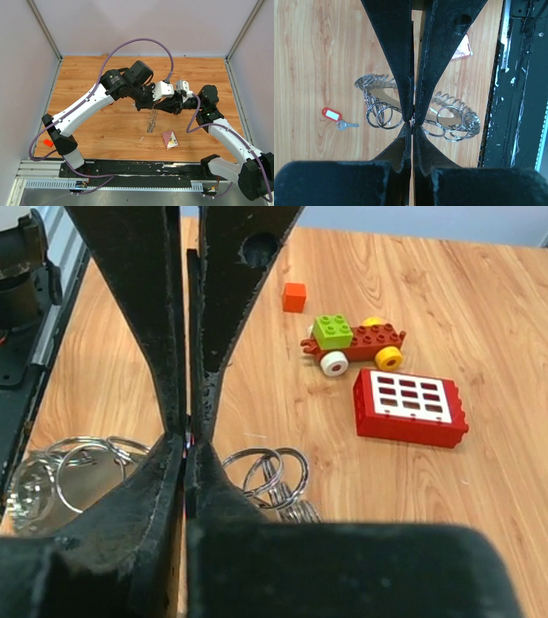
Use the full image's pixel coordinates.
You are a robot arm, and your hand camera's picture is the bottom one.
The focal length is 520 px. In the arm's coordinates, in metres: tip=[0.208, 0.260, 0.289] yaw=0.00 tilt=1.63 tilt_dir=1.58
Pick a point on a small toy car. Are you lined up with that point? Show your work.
Small toy car: pixel (352, 341)
Where the gripper would land, going straight down: (187, 447)
Gap right in the image ≈ 0.182 m
Gap up in the image ≈ 0.325 m
Image right, in the arm's axes = (cos(yaw), sin(yaw)) = (cos(0.00), sin(0.00)) = (1.000, 0.000)
Image up, in the arm's axes = (-sin(yaw), cos(yaw)) = (0.000, 1.000)
Move = gap right × image right + gap up × image up = 0.182 × (1.000, 0.000) + 0.325 × (0.000, 1.000) = (0.182, 0.325) m
Goal = tip + move = (0.208, 0.260) + (0.182, 0.325) = (0.390, 0.585) m
Distance to move = √(0.182² + 0.325²) = 0.372 m
Lined up (within 0.02 m)? 0.372 ≥ 0.02, so no
